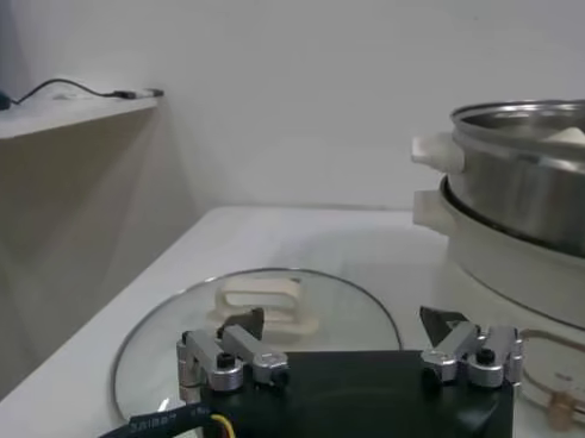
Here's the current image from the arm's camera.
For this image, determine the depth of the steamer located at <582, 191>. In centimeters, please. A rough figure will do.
23 centimetres
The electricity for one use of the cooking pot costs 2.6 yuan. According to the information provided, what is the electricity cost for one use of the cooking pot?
2.6 yuan
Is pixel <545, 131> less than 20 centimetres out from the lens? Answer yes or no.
no
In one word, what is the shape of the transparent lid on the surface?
Round
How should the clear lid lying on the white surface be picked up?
By its handle, gently
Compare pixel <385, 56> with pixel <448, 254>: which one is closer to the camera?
pixel <448, 254>
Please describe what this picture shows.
A robotic gripper is positioned above a white surface holding a clear lid with a pale handle, beside a stacked metal and white pot with pale side handles.
